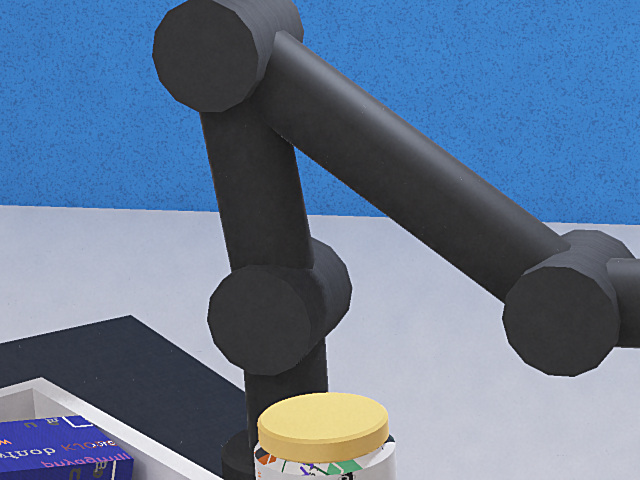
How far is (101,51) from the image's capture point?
4614 millimetres

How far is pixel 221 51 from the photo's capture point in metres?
1.30

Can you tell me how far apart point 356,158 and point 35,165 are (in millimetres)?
3519

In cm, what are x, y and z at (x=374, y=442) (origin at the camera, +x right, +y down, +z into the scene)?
(3.1, 11.6, 114.8)

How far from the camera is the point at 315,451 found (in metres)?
1.14

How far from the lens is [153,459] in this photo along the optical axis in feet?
3.90

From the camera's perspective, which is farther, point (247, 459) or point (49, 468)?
point (247, 459)

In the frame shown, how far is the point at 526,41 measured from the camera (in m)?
4.30

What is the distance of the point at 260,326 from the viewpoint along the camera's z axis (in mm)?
1351

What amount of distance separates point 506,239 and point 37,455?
1.105 feet

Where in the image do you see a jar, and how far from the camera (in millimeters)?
(325, 439), 1134 millimeters

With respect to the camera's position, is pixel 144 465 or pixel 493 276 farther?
pixel 493 276

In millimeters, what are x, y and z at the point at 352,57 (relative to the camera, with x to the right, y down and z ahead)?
(72, -403, 4432)

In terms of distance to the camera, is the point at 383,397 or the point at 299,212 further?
the point at 383,397

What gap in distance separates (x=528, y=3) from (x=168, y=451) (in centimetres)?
318.8

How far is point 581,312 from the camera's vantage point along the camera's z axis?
4.196ft

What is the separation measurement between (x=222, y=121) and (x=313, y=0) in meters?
3.12

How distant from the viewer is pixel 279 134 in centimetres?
133.8
